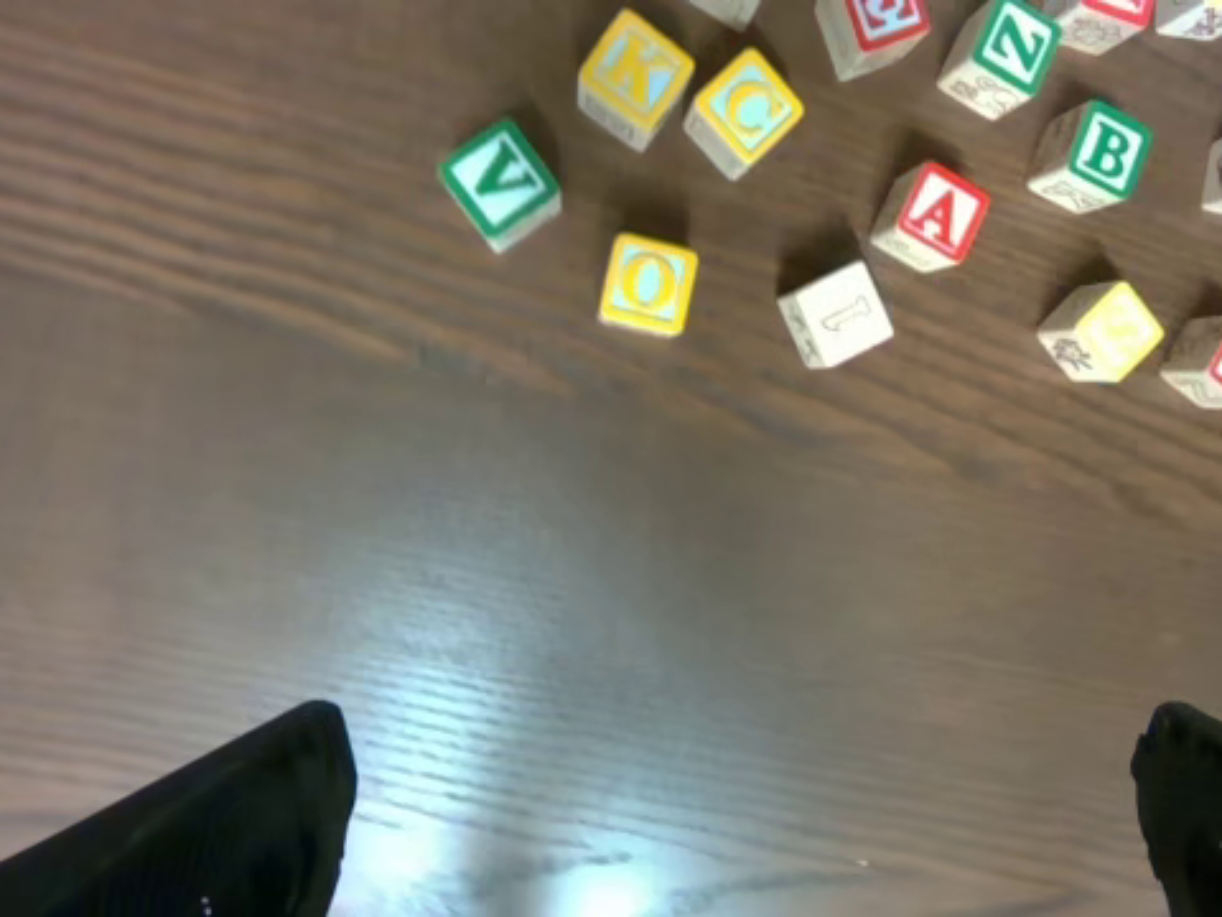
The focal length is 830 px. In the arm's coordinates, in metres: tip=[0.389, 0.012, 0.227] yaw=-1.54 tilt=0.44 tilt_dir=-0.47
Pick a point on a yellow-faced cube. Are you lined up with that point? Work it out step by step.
Yellow-faced cube: at (1101, 332)
Going straight down, the gripper lands at: (601, 503)
Gap right in the picture ~ 0.193 m
Gap up in the picture ~ 0.069 m
Picture right, in the arm's axes = (cos(yaw), sin(yaw)) = (cos(-1.54), sin(-1.54)) = (0.031, -1.000)
Picture up, in the arm's axes = (-sin(yaw), cos(yaw)) = (1.000, 0.031)
Move = gap right * picture right + gap up * picture up = 0.193 * (0.031, -1.000) + 0.069 * (1.000, 0.031) = (0.075, -0.191) m
Goal = tip + move = (0.389, 0.012) + (0.075, -0.191) = (0.464, -0.179) m
Distance to move = sqrt(0.075**2 + (-0.191)**2) = 0.205 m
Lined up (within 0.02 m)? 0.205 >= 0.02, so no
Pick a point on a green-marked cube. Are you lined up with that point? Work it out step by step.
Green-marked cube: at (502, 187)
Going straight down, the gripper lands at: (601, 503)
Gap right in the picture ~ -0.035 m
Gap up in the picture ~ 0.111 m
Picture right, in the arm's axes = (cos(yaw), sin(yaw)) = (cos(-1.54), sin(-1.54)) = (0.031, -1.000)
Picture up, in the arm's axes = (-sin(yaw), cos(yaw)) = (1.000, 0.031)
Move = gap right * picture right + gap up * picture up = -0.035 * (0.031, -1.000) + 0.111 * (1.000, 0.031) = (0.110, 0.038) m
Goal = tip + move = (0.389, 0.012) + (0.110, 0.038) = (0.499, 0.050) m
Distance to move = sqrt(0.110**2 + 0.038**2) = 0.116 m
Lined up (within 0.02 m)? 0.116 >= 0.02, so no
